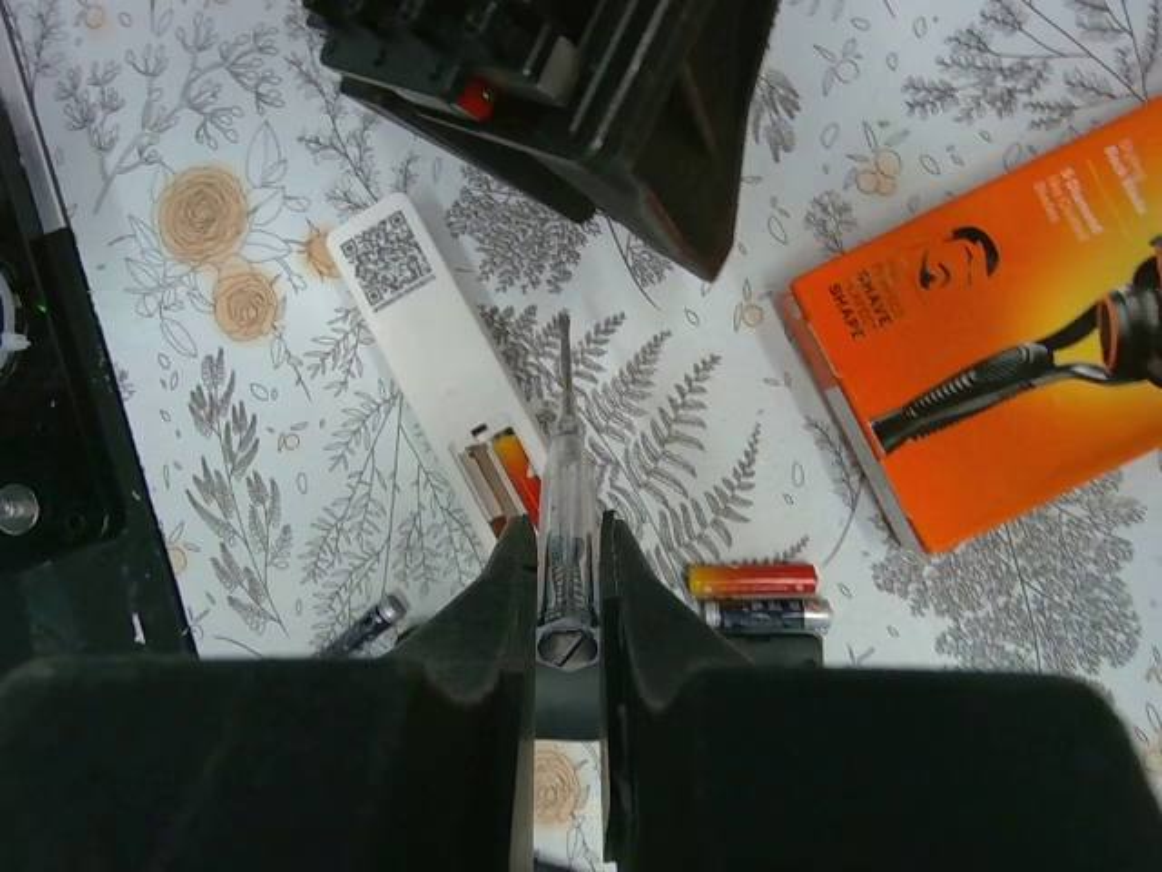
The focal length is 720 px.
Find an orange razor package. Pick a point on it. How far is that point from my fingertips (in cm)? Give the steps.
Where the fingertips would meet: at (575, 536), depth ~ 14.9 cm
Orange razor package: at (983, 344), depth ~ 22.5 cm
Ahead = object depth - fingertip depth = 22.5 - 14.9 = 7.6 cm
Right of the fingertips ~ 12.9 cm
Down from the fingertips ~ -5.1 cm
Distance = sqrt(ahead**2 + right**2 + down**2) = sqrt(7.6**2 + 12.9**2 + (-5.1)**2) = 15.8 cm
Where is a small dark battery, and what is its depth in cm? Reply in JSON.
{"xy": [732, 616], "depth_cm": 24.3}
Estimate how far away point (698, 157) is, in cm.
15.9
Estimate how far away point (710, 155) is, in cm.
16.2
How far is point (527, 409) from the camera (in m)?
0.247
